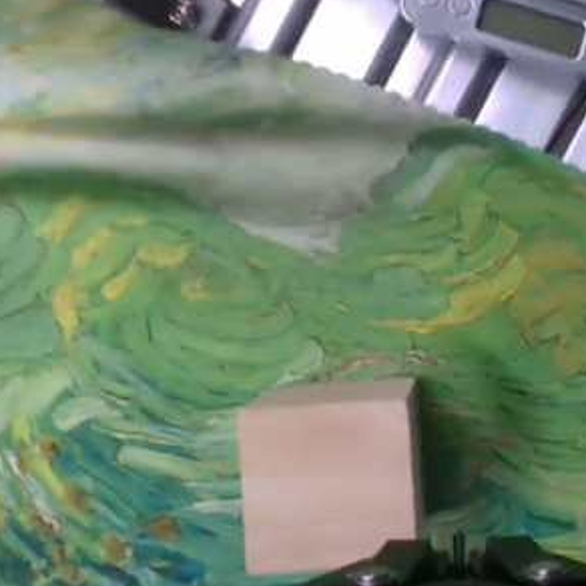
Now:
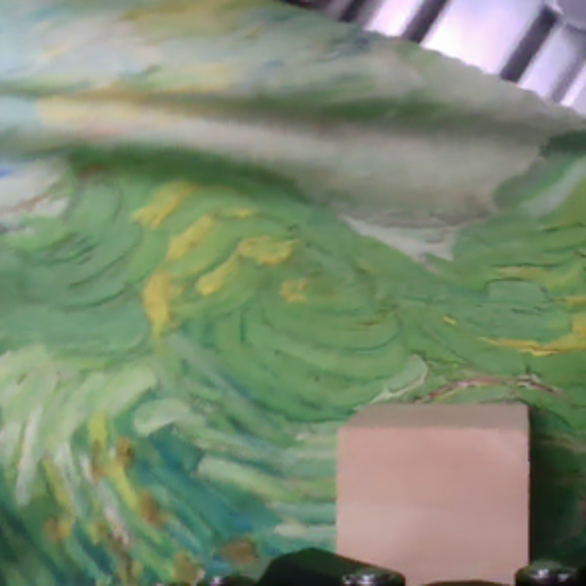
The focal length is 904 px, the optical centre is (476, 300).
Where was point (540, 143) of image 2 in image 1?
[407, 141]
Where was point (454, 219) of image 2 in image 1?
[335, 215]
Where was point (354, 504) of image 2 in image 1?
[258, 478]
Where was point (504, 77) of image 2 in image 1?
[370, 82]
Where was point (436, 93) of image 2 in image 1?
[309, 100]
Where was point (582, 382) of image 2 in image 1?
[463, 353]
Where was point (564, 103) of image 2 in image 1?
[426, 103]
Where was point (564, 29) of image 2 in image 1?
[418, 35]
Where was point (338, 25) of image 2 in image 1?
[210, 44]
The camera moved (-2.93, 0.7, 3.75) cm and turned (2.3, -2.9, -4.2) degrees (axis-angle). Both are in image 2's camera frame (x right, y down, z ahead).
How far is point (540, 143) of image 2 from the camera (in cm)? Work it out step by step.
Same point in image 1: (407, 141)
Lens distortion: small
Without the rotation = (407, 141) rotated by (-2.3, 2.9, 4.2) degrees = (464, 176)
Parallax in x = 464 - 540 = -76 px
Pixels from centre = 464 - 476 = -12 px
Depth = (focal length * move right - pixels from centre * move ahead) / parallax = (904 * (-2.93) - (-12) * 3.75) / (-76) = (-2648.72 - (-45)) / (-76) = -2603.72 / (-76) = 34.3 cm
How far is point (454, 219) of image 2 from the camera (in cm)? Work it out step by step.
Same point in image 1: (335, 215)
Lens distortion: small
Without the rotation = (335, 215) rotated by (-2.3, 2.9, 4.2) degrees = (387, 244)
Parallax in x = 387 - 454 = -67 px
Pixels from centre = 387 - 476 = -89 px
Depth = (focal length * move right - pixels from centre * move ahead) / parallax = (904 * (-2.93) - (-89) * 3.75) / (-67) = (-2648.72 - (-333.75)) / (-67) = -2314.97 / (-67) = 34.6 cm
